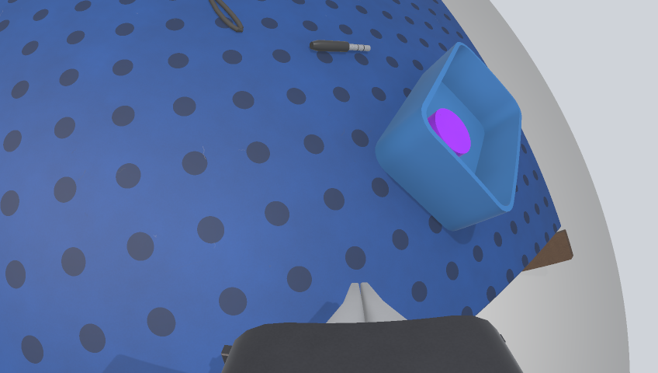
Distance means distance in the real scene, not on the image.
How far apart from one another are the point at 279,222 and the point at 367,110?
131 mm

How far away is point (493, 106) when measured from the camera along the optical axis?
31.6 cm

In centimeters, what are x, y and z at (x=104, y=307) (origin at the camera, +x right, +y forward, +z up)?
(-12.1, 12.3, -6.5)

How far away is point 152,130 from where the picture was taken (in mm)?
169

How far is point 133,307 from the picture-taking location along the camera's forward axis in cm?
13.1

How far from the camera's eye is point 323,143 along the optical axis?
8.85 inches

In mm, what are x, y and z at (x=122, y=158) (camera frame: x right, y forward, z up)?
(-126, 155, 17)

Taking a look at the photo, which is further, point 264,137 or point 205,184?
point 264,137

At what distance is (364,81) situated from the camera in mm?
272

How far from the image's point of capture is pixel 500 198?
0.748 feet

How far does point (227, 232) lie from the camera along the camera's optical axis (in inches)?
6.72

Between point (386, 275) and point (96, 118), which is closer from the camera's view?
point (96, 118)

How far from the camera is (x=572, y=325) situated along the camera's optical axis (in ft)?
5.58

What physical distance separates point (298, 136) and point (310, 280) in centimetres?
10.1

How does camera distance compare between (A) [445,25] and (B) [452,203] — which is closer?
(B) [452,203]

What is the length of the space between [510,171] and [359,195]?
0.14 meters

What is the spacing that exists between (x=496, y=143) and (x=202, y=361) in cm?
33.2
